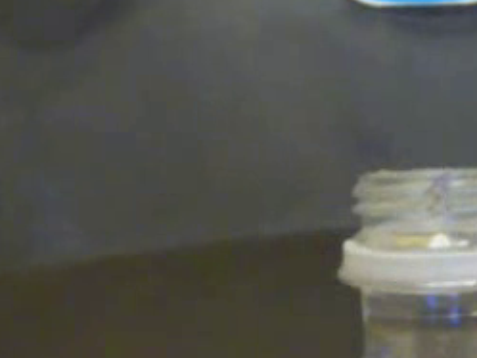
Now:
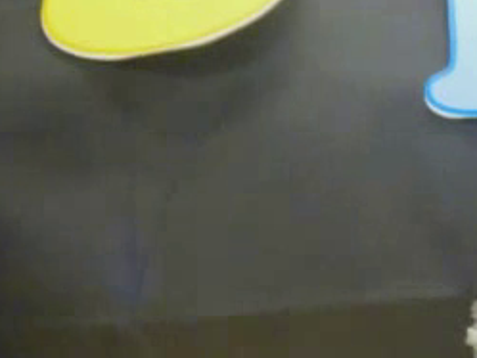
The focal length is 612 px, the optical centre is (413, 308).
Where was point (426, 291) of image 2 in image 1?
[342, 223]
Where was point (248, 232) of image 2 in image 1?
[119, 154]
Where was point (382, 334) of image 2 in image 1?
[286, 278]
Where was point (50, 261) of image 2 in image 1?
out of view
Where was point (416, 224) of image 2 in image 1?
[330, 137]
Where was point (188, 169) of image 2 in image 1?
[54, 82]
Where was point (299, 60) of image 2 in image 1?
out of view
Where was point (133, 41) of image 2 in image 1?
out of view
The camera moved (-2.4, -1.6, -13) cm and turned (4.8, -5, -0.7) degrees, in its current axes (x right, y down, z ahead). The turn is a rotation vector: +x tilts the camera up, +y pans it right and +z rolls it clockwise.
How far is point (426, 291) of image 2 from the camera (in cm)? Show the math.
In image 1: (342, 223)
Lens distortion: too large to triangulate
Estimated depth ≈ 57.9 cm
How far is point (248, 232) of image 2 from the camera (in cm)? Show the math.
In image 1: (119, 154)
Lens distortion: too large to triangulate
Estimated depth ≈ 57.1 cm
